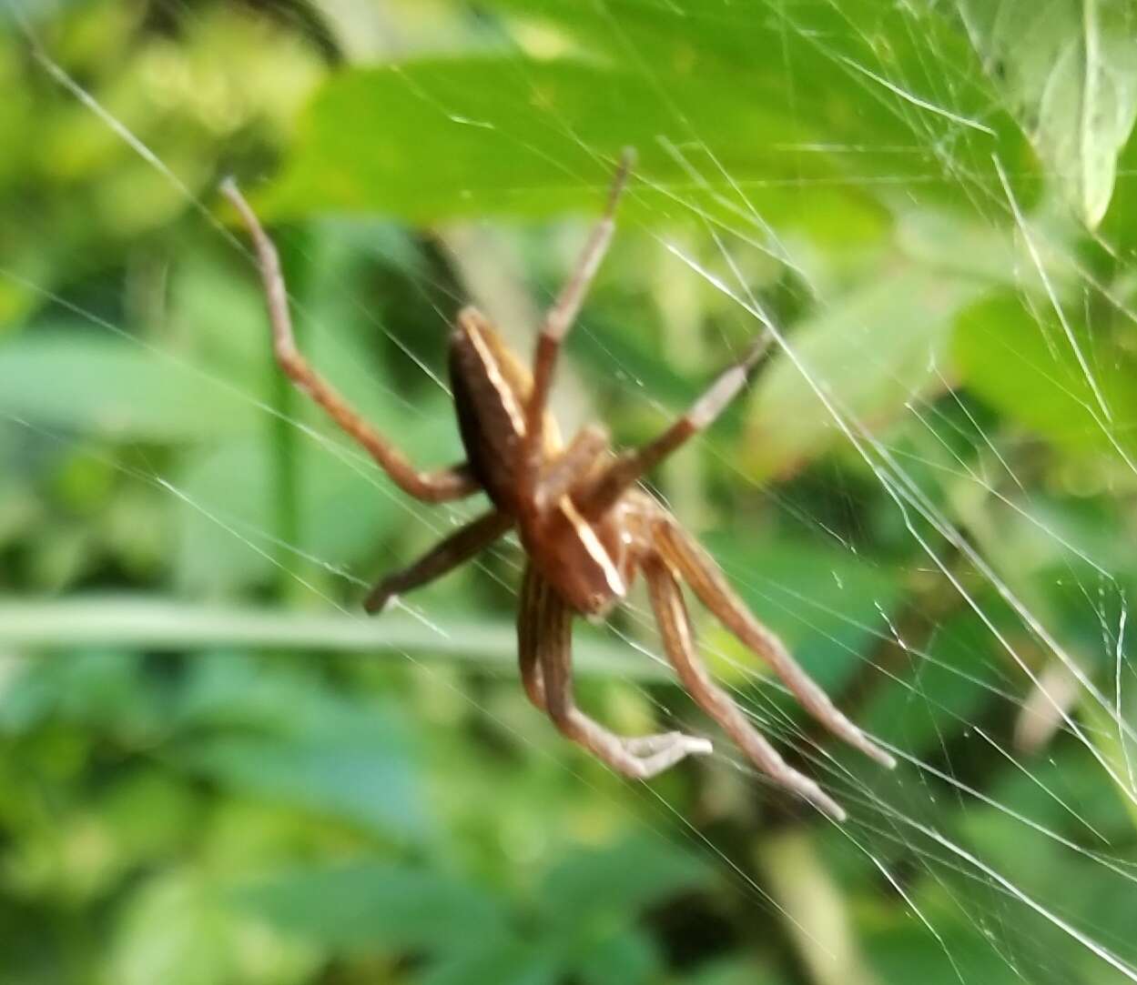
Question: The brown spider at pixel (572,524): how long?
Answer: 3.7 centimeters

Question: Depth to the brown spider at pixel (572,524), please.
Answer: 8.5 centimeters

